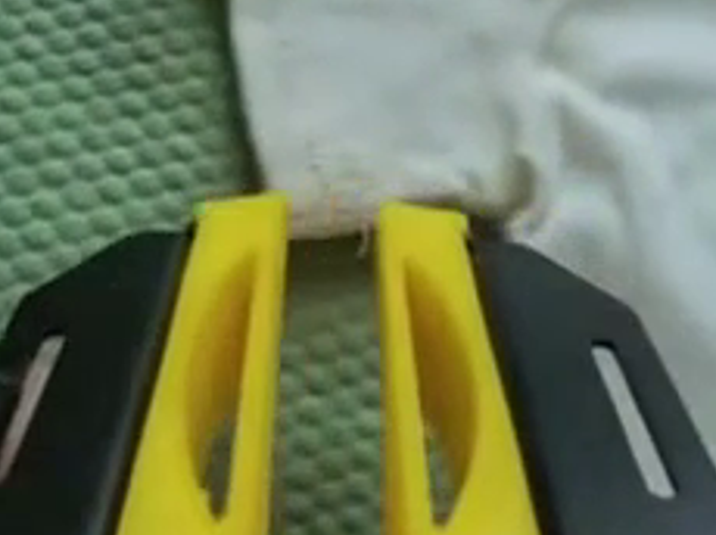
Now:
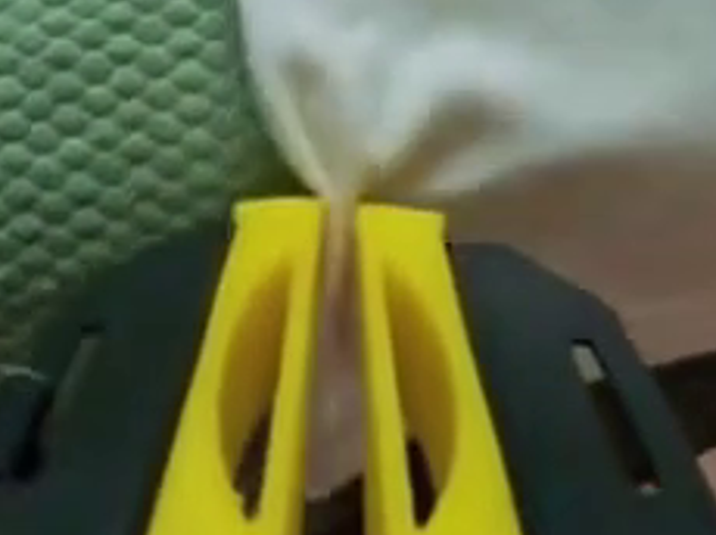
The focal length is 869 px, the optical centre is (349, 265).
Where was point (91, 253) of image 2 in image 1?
out of view
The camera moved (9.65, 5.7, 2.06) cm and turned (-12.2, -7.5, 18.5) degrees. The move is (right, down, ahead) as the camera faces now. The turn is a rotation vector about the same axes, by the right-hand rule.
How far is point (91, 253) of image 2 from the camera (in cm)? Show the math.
In image 1: out of view, so can't triangulate
Depth by eye ≈ 20.9 cm
